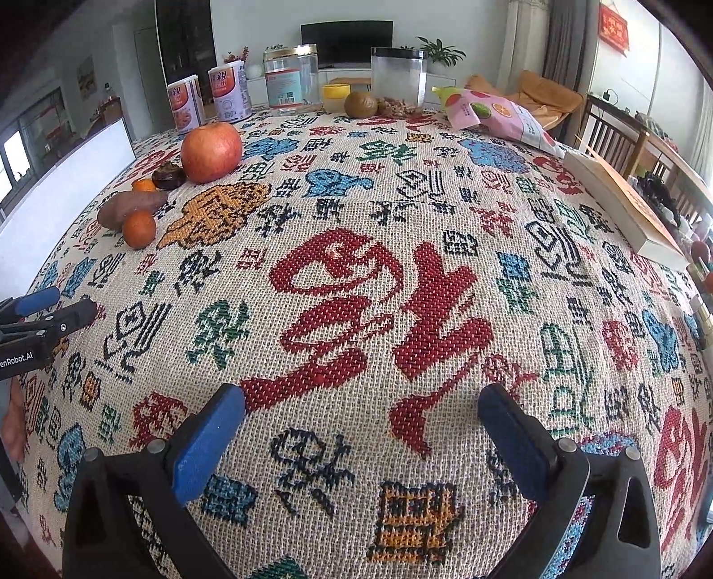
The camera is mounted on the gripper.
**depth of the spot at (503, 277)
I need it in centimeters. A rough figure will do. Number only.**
15

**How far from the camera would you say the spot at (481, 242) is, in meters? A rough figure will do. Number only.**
0.17

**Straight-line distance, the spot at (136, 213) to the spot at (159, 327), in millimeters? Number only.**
111

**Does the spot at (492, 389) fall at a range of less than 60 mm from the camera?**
no

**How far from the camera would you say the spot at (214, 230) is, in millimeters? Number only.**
184

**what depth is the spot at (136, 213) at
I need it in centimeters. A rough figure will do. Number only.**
16

